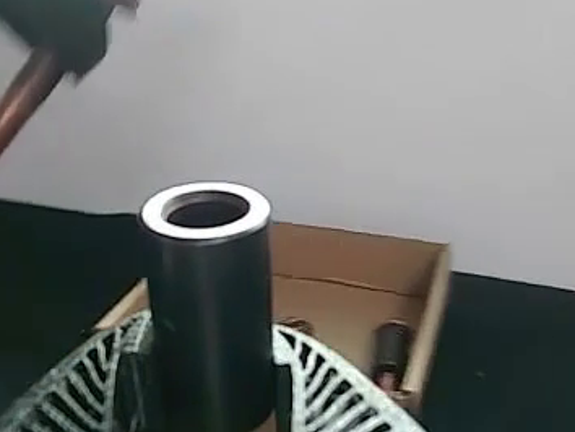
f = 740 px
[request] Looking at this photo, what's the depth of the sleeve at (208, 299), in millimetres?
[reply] 113
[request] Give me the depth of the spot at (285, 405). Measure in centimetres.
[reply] 12.2
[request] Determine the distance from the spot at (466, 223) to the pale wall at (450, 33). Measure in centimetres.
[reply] 12.4
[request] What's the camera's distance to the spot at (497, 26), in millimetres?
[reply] 439
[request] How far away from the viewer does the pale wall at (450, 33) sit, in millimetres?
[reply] 450
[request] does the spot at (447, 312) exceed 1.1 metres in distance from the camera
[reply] no
